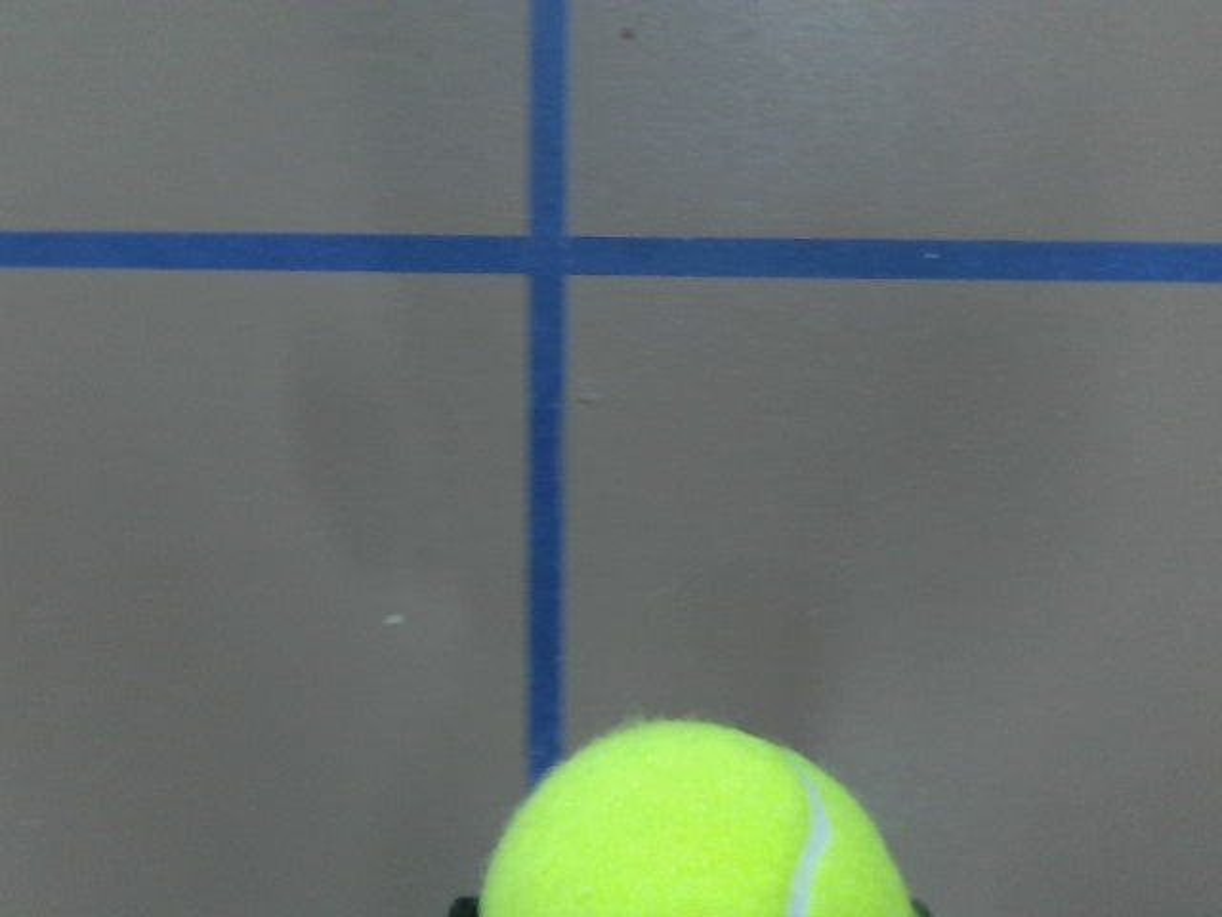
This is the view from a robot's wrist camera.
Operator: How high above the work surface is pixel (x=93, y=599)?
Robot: about 0.000 metres
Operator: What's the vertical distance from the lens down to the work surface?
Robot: about 0.259 metres
